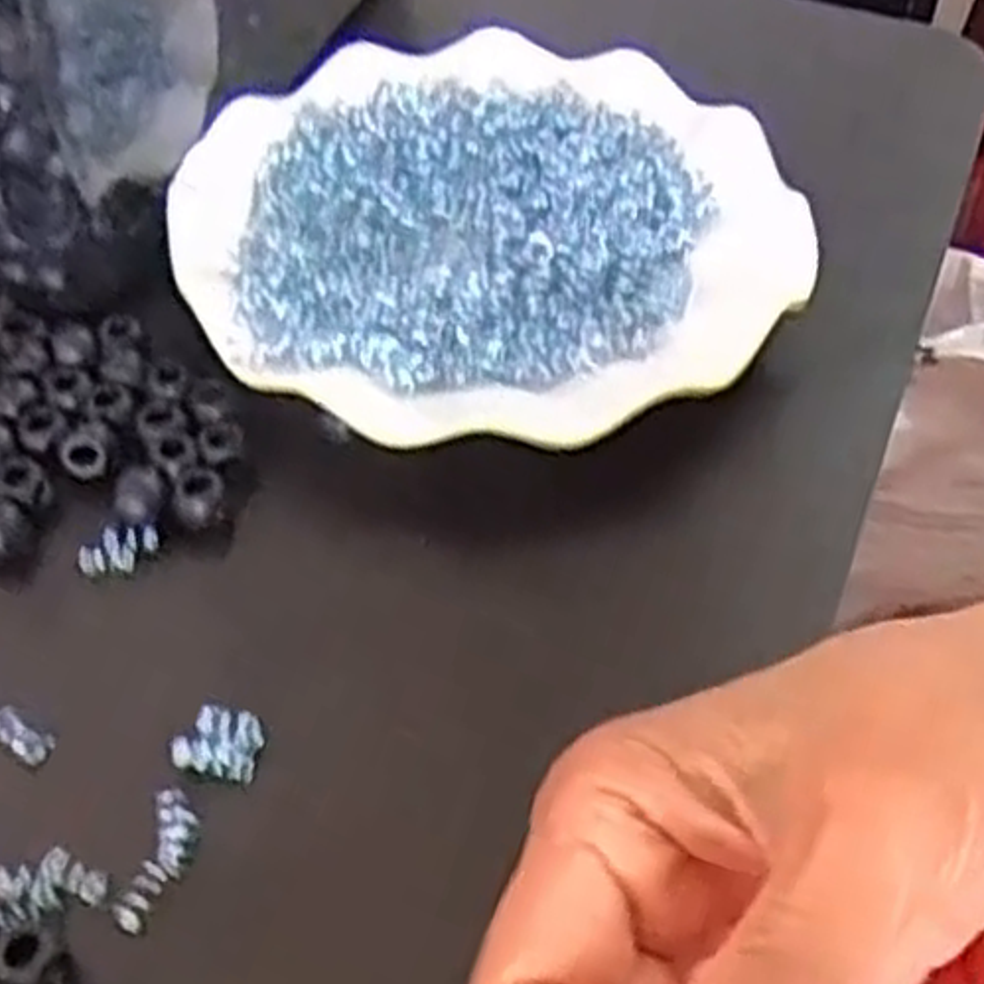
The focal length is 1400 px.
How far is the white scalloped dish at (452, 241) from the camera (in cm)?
42.2
